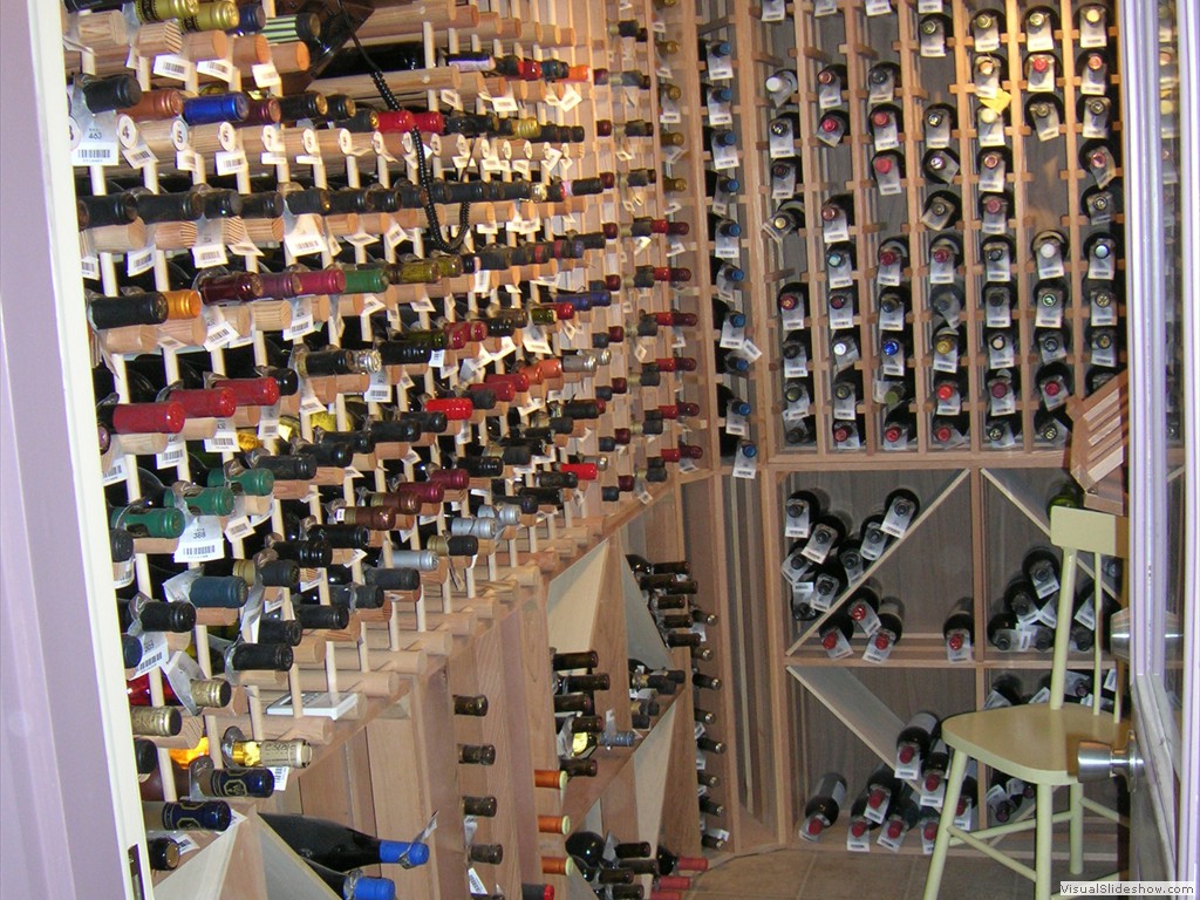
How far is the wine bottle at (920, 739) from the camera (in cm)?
317.4
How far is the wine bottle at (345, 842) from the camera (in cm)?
155.6
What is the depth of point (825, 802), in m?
3.311
